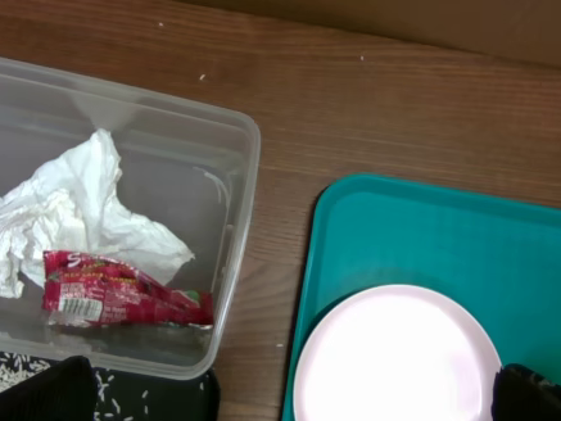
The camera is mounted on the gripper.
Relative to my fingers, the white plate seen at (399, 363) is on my right.
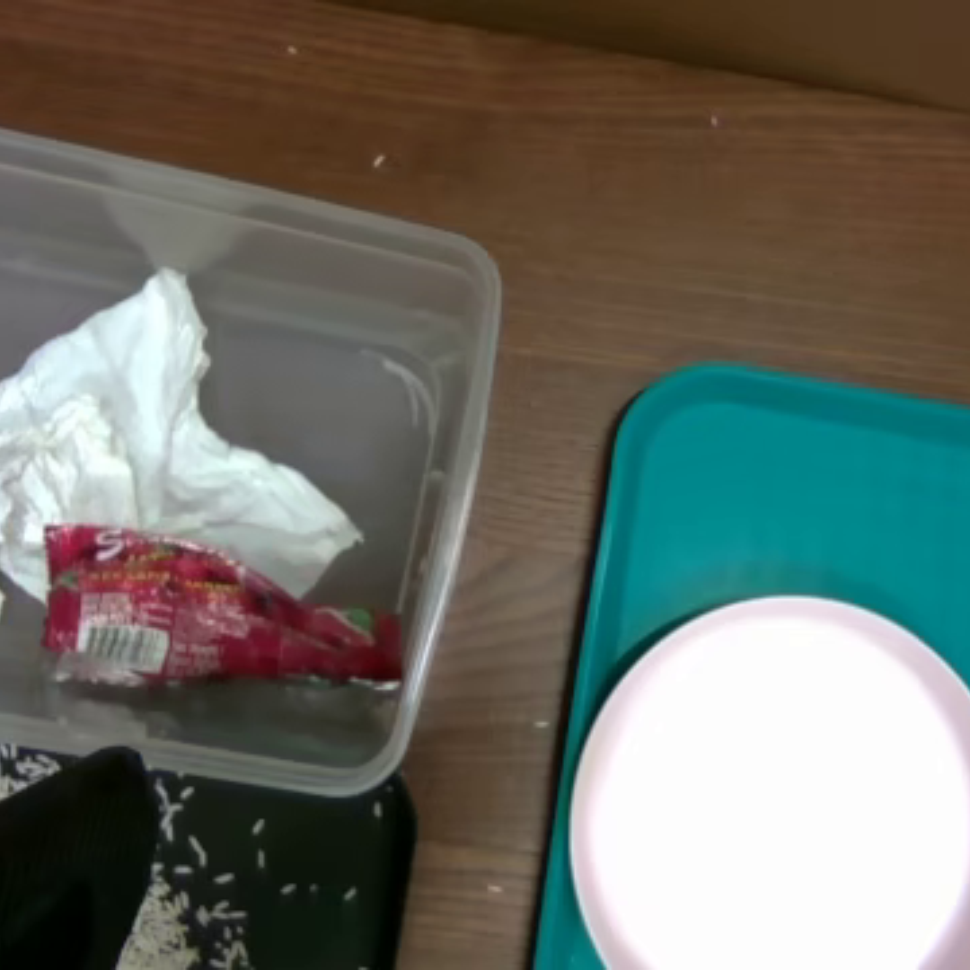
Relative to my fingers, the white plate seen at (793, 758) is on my right.
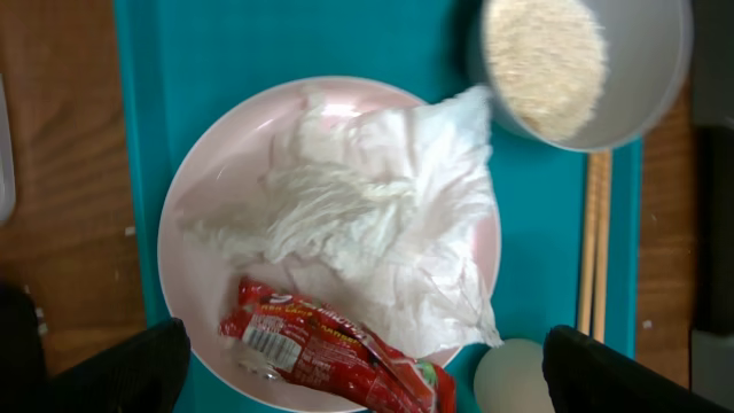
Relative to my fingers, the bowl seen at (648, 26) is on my right.
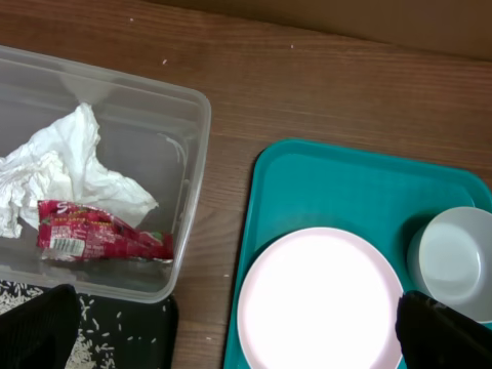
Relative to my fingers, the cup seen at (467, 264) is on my right.
